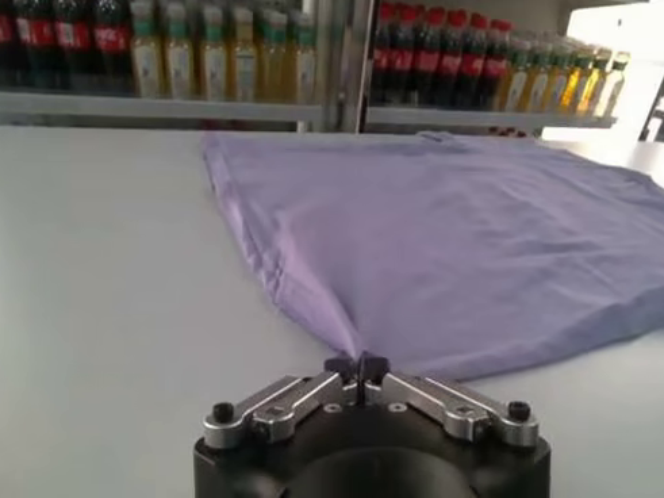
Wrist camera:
depth of the point at (x=254, y=182): 43 cm
the point at (x=48, y=416) depth: 19 cm
3D dist the point at (x=254, y=182) to the point at (x=48, y=416): 28 cm
the point at (x=4, y=279) range from camera: 26 cm
sensor-to-point at (x=490, y=278) distance: 33 cm
